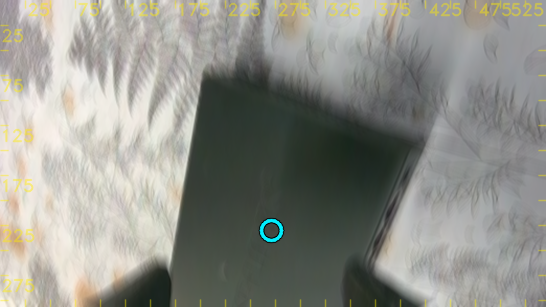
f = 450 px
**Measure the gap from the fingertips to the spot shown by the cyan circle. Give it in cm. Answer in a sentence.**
It's 6.0 centimeters.

